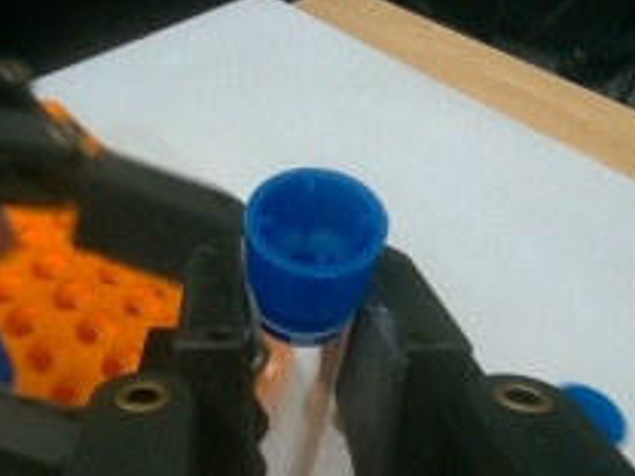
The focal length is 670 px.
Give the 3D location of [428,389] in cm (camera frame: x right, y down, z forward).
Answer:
(1.2, 1.7, 7.6)

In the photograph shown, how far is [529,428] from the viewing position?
6.7 centimetres

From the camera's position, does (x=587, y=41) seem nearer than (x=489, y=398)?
No

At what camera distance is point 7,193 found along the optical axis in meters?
0.13

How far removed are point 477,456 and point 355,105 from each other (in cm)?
41.4

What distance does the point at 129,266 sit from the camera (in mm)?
143

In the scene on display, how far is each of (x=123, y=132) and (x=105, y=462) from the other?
16.19 inches

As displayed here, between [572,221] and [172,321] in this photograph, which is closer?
[172,321]

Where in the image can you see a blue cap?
(315, 251)

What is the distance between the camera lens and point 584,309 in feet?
1.10

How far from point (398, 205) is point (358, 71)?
0.15 metres

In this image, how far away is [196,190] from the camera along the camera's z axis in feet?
0.43

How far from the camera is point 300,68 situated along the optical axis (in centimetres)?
50.0

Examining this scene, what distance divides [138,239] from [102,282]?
0.15m

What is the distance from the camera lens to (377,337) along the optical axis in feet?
0.26

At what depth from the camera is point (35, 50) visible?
3.453 ft

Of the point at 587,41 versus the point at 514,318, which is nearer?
the point at 514,318

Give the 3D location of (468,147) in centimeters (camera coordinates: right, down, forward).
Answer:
(9.2, -5.6, 43.0)
